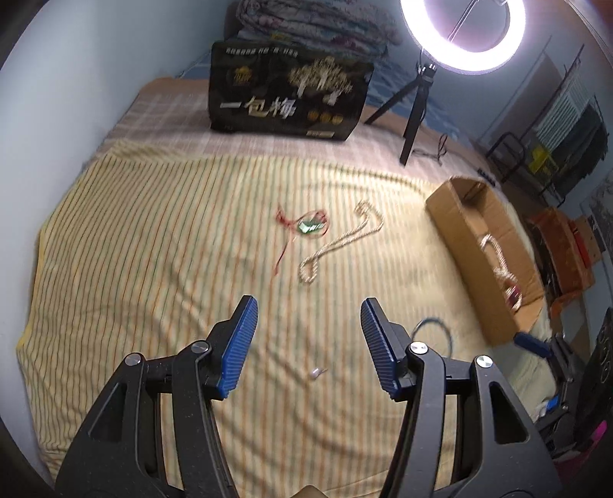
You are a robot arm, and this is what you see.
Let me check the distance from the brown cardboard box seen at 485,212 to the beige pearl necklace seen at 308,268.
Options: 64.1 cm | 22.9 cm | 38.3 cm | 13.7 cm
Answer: 38.3 cm
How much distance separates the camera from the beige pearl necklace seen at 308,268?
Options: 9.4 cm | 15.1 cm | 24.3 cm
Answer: 24.3 cm
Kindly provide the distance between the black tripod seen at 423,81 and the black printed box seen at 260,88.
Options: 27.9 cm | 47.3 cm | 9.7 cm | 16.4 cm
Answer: 27.9 cm
